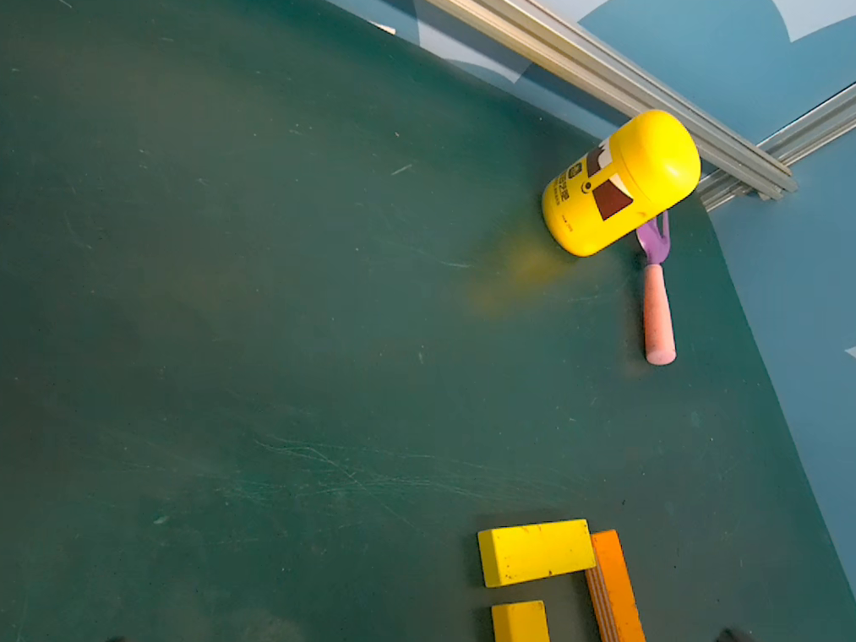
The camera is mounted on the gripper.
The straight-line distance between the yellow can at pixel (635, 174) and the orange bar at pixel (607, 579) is 26 centimetres.
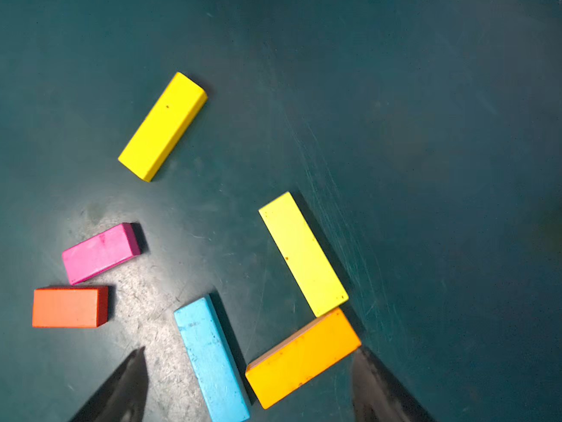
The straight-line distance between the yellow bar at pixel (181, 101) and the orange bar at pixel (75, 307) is 19 centimetres.
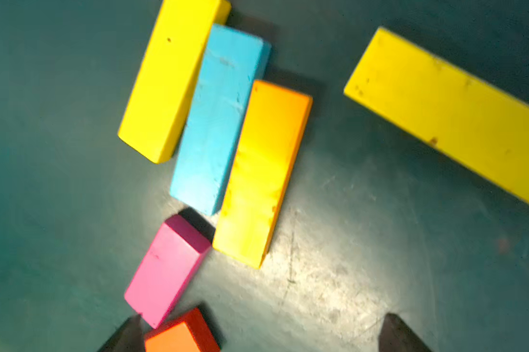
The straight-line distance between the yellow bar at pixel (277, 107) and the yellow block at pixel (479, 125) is 8 centimetres.
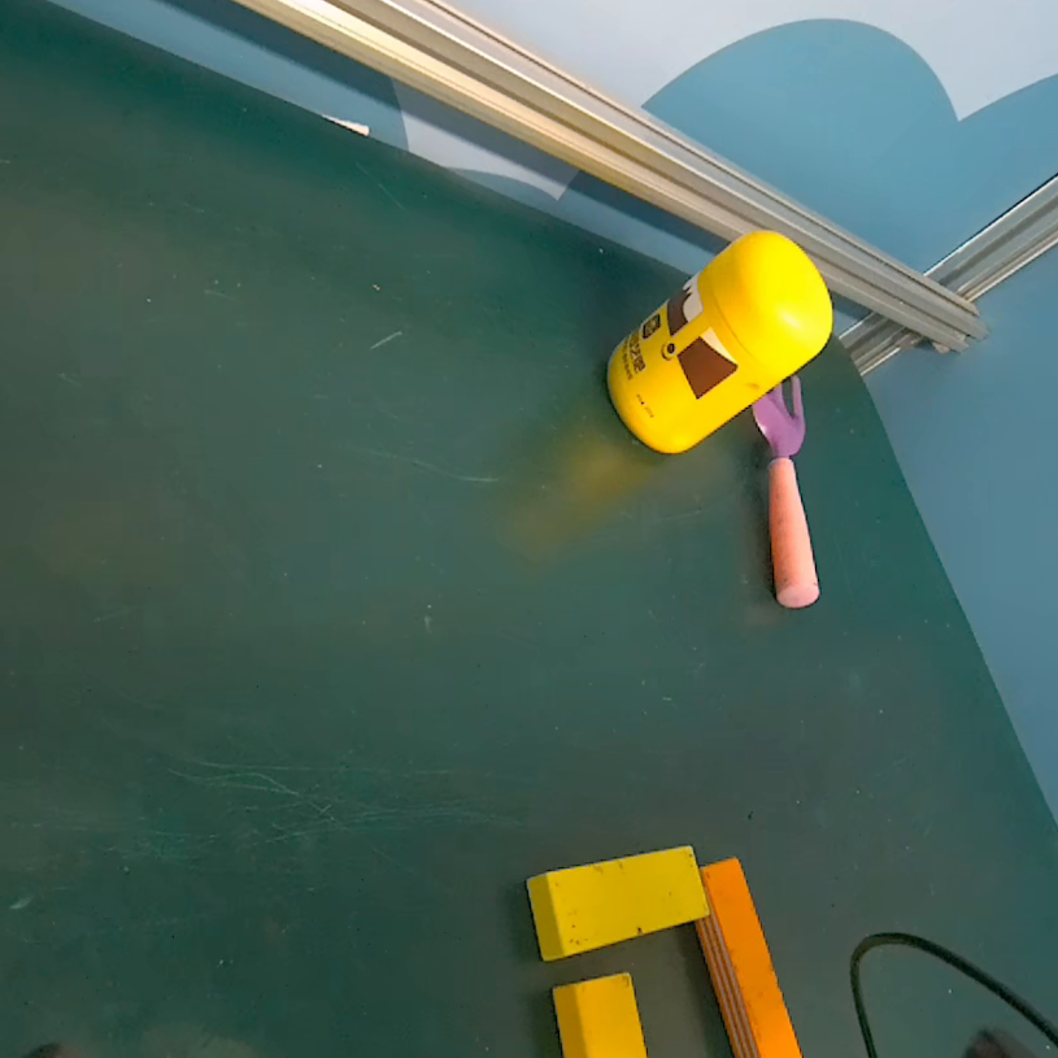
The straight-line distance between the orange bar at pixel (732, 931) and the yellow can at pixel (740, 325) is 26 centimetres.
